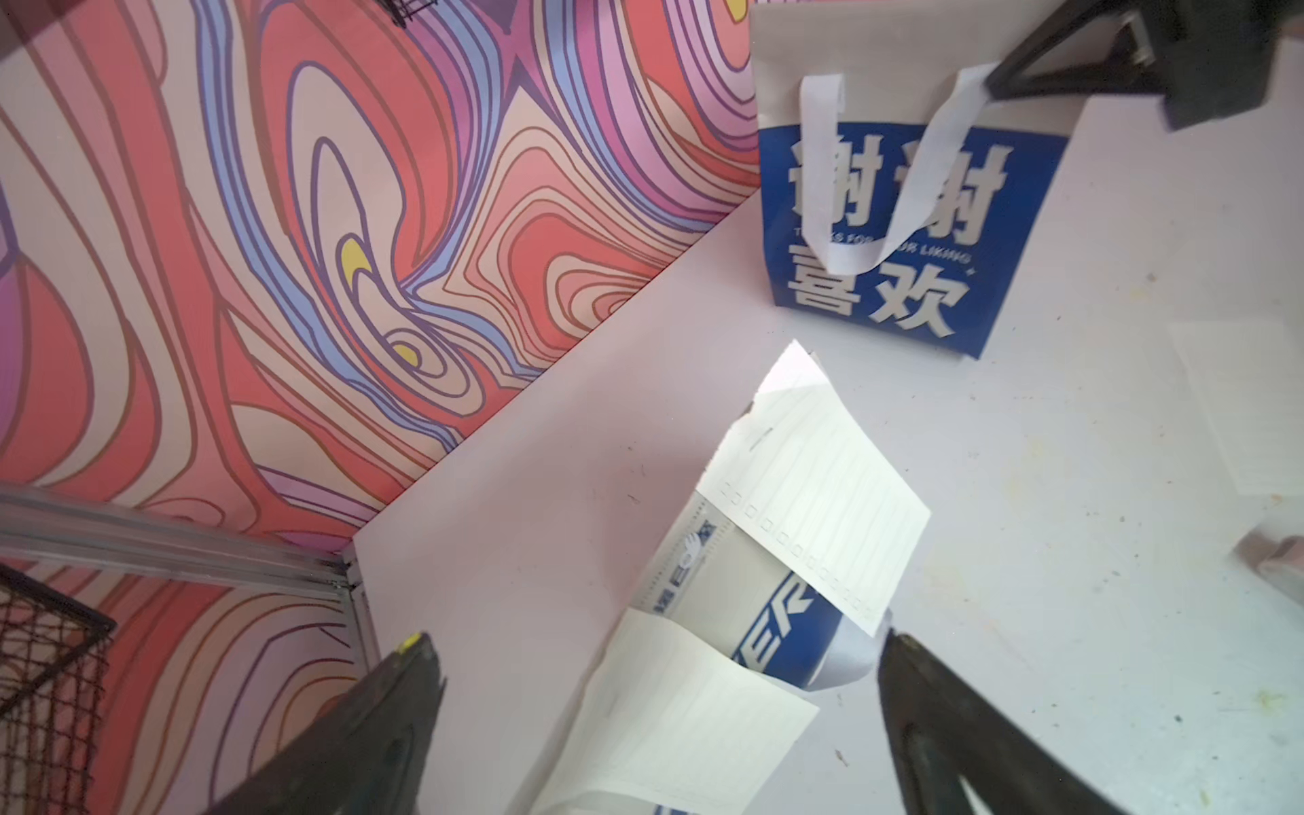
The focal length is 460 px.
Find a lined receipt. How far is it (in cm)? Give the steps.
Location: (799, 477)
Edges: (776, 556), (870, 442)
Apparent size = √((870 - 776)² + (556 - 442)²) = 148 px
True size ≈ 6.8 cm
Distance = focal length · true size / apparent size = 460 · 6.8 / 148 = 21.1 cm
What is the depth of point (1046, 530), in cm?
35.6
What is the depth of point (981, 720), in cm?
7.0
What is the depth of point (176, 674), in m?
0.385
